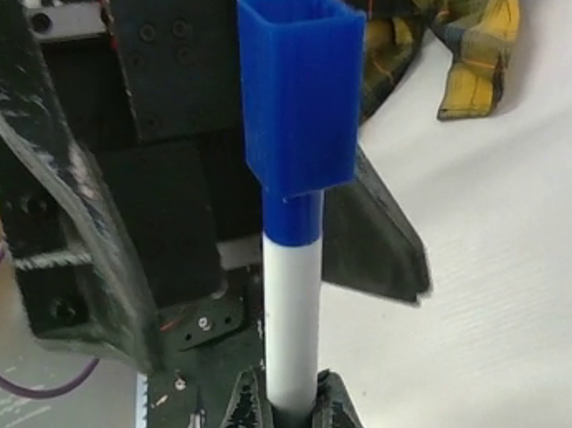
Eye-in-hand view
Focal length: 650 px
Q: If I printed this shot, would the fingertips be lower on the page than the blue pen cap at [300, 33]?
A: Yes.
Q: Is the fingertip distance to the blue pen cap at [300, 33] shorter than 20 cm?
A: Yes.
